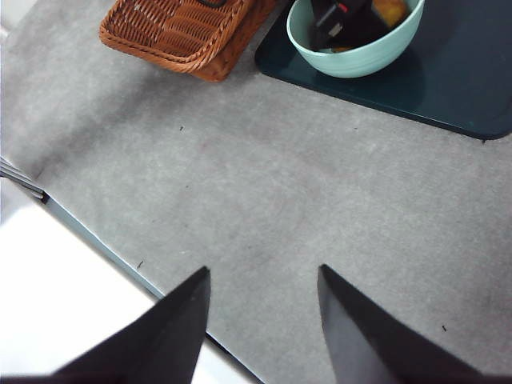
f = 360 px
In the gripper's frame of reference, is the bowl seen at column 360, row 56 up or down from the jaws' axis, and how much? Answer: Around 2.7 inches up, I think.
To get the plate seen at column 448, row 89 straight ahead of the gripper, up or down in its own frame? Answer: Move up.
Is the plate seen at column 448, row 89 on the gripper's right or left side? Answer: It's right for the plate seen at column 448, row 89.
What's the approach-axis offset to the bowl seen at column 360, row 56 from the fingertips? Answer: 7.9 inches.
